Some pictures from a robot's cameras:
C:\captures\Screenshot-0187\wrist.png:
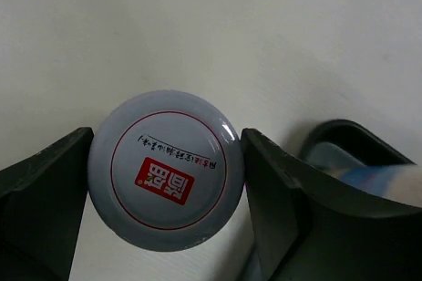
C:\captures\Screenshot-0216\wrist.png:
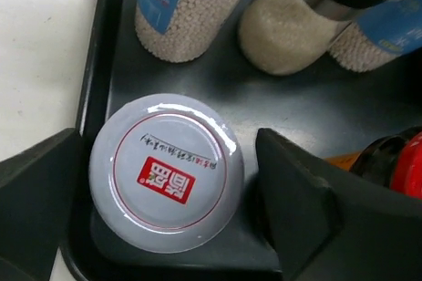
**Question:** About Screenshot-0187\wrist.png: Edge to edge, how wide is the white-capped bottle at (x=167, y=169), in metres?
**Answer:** 0.056 m.

